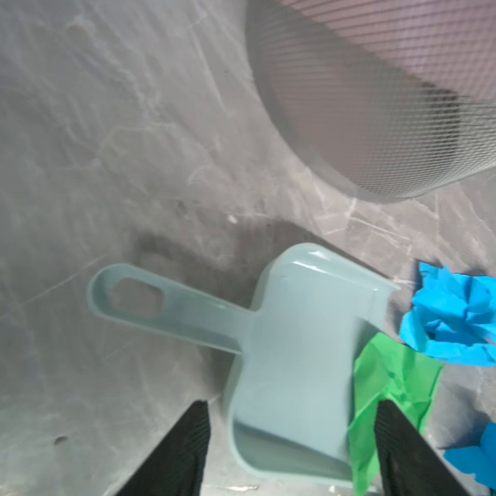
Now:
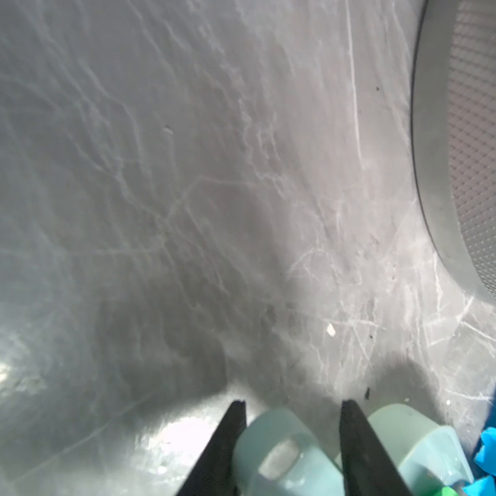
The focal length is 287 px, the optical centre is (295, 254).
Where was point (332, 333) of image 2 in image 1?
[234, 221]
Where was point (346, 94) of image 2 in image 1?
[205, 76]
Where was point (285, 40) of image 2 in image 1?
[156, 54]
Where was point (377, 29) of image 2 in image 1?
[217, 41]
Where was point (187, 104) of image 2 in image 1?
[102, 91]
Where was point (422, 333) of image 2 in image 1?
[315, 224]
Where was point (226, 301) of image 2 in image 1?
[147, 197]
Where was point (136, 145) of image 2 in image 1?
[76, 113]
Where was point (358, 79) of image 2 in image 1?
[211, 68]
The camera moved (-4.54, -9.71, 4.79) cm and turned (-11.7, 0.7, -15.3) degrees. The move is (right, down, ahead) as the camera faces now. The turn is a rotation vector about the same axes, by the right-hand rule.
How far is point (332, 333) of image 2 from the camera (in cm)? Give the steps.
Same point in image 1: (234, 221)
Lens distortion: small
With the camera's turn undone = (234, 221) rotated by (11.7, -0.7, 15.3) degrees = (247, 143)
Shift in y = 143 - 333 = -190 px
Pixels from centre = 143 - 254 = -111 px
Depth = (focal length * move down - pixels from centre * move ahead) / shift = (287 * (-9.71) - (-111) * 4.79) / (-190) = (-2786.77 - (-531.69)) / (-190) = -2255.08 / (-190) = 11.9 cm
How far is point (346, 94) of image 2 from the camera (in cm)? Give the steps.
Same point in image 1: (205, 76)
Lens distortion: small, but non-square pixels can throw off triangulation
Estimated depth: about 11.1 cm
